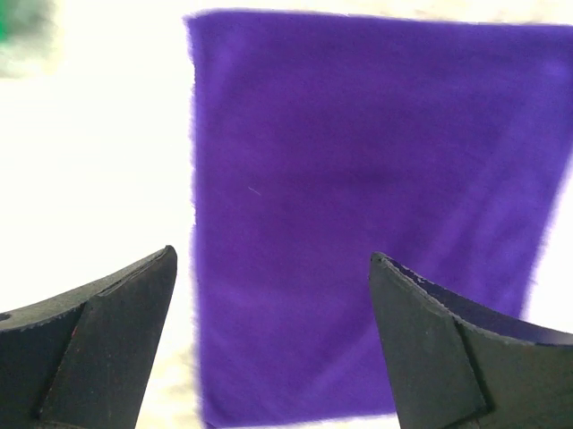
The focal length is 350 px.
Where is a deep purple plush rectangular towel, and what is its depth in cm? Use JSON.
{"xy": [410, 140], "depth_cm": 24.7}
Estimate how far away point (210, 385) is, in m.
0.296
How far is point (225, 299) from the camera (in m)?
0.270
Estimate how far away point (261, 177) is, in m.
0.244
